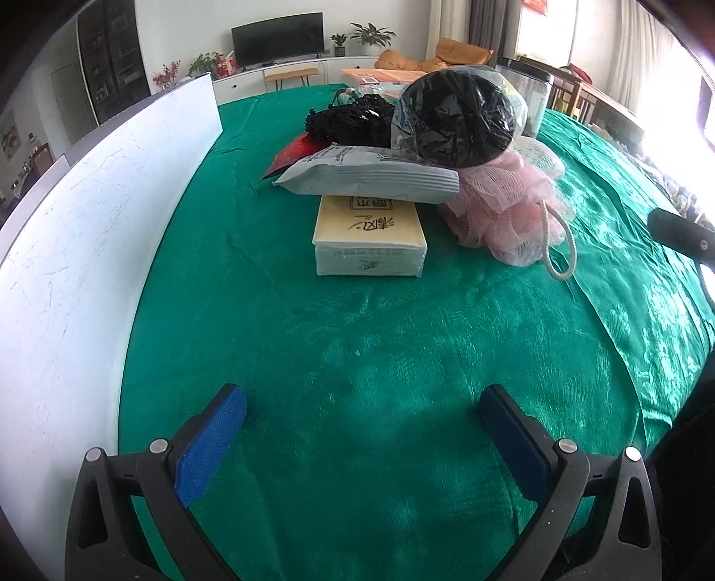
Question: Compute the depth of the black bagged ball at [456, 119] in camera coordinates.
1: 182 millimetres
2: 102 millimetres
Answer: 2

Question: From the camera, how far is point [352, 478]?
1: 57 millimetres
2: 145 millimetres
3: 91 millimetres
4: 233 millimetres
Answer: 3

Question: How far does point [257, 252] lie from the point of view of this shot?
1: 247 millimetres
2: 157 millimetres
Answer: 2

Question: Can you tell how far the cream tissue pack at [369, 233] is from the camera?
1: 200 millimetres
2: 127 millimetres
Answer: 2

Question: Verify: point [418, 472] has smaller depth from the camera than the grey wipes pack at [371, 172].
1: No
2: Yes
Answer: 2

